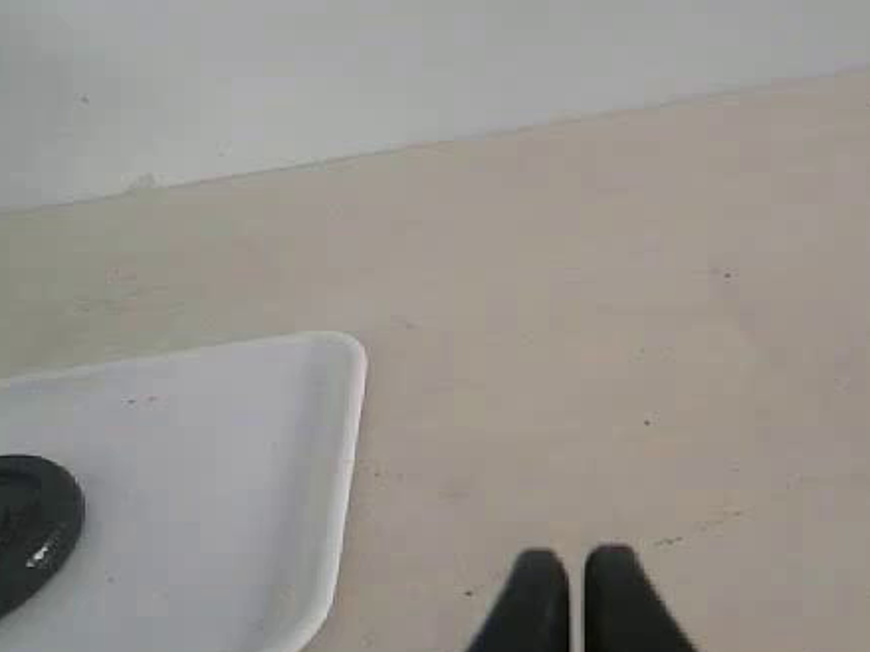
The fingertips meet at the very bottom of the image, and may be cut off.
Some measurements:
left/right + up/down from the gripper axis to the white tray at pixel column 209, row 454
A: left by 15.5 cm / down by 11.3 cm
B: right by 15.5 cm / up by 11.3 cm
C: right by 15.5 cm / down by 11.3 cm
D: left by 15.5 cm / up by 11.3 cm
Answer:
A: left by 15.5 cm / down by 11.3 cm
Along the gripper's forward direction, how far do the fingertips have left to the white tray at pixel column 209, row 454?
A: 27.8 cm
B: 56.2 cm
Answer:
A: 27.8 cm
